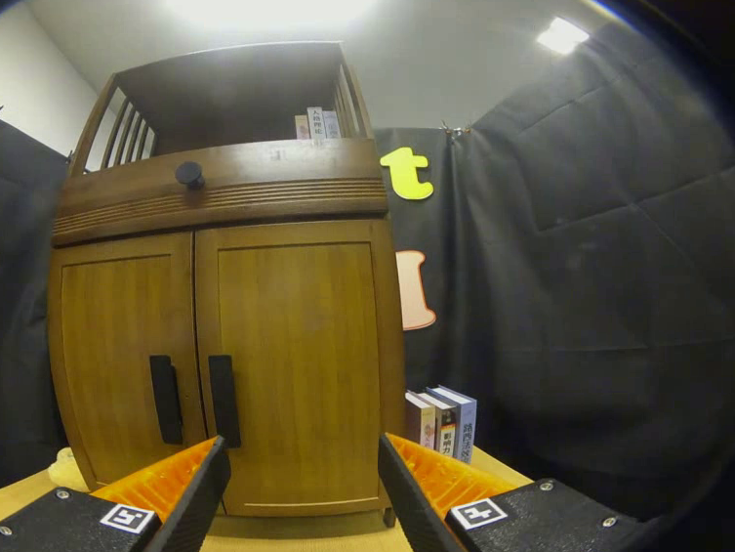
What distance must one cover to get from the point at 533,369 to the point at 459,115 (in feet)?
4.443

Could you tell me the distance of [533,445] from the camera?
660 millimetres

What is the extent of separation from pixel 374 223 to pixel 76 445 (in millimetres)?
637

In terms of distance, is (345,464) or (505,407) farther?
(505,407)

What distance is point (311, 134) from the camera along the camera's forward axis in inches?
28.24

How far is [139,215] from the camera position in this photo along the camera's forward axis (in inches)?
14.40

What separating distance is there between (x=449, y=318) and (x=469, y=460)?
68.8cm

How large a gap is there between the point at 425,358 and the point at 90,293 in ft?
3.472

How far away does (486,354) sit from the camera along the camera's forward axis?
949 mm

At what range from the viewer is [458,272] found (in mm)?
1174

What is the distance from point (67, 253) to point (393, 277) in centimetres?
50.5

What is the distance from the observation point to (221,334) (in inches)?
14.37

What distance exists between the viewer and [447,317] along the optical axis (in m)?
1.151

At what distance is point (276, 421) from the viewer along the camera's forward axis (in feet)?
1.187

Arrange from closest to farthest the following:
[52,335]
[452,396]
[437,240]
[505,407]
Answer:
[52,335]
[452,396]
[505,407]
[437,240]

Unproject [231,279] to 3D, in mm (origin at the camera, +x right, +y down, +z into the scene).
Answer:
(-176, 4, 381)

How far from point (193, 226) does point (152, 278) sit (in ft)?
0.340

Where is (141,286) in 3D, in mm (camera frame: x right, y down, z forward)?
(-309, 12, 351)

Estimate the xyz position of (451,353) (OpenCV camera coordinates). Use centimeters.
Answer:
(32.7, 32.0, 112.9)

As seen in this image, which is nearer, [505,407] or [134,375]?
[134,375]

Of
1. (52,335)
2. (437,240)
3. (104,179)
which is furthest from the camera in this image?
(437,240)

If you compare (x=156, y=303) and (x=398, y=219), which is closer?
(x=156, y=303)

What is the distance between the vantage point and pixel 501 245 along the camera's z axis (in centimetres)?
95.9
